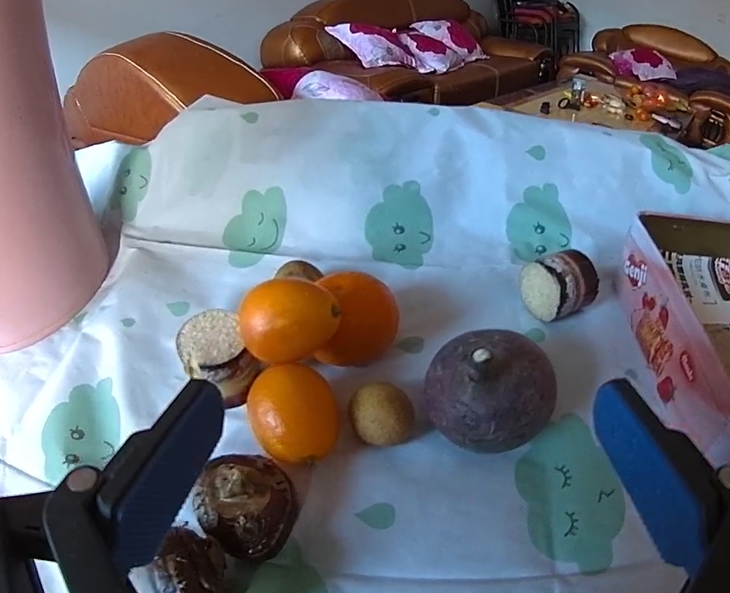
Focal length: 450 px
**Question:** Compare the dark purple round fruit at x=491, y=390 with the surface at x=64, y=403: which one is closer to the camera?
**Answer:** The dark purple round fruit at x=491, y=390, I think.

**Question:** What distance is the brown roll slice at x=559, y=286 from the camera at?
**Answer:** 8.0 in.

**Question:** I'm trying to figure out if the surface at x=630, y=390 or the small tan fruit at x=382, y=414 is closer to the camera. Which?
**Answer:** Going with the surface at x=630, y=390.

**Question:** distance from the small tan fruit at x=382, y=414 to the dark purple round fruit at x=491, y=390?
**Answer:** Straight line: 1.7 in.

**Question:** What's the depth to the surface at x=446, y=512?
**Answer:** Somewhere near 5.8 in.

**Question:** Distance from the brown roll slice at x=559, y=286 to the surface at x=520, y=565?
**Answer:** About 5.2 in apart.

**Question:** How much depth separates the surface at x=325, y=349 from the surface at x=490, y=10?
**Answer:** by 133.5 in

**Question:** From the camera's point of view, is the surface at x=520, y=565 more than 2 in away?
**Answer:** Yes

